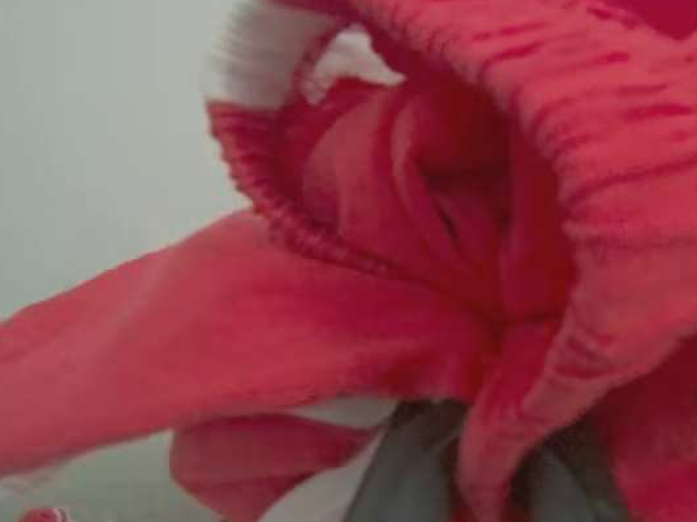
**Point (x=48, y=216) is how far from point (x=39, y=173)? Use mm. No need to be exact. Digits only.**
25

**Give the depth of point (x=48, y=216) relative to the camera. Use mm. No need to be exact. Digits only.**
384

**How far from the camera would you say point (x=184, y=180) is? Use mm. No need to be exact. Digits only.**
390

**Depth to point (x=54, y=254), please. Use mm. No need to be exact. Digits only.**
396

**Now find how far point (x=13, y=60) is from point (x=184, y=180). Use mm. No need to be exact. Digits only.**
95

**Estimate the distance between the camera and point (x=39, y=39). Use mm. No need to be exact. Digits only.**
342

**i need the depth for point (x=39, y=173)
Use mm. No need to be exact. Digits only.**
373

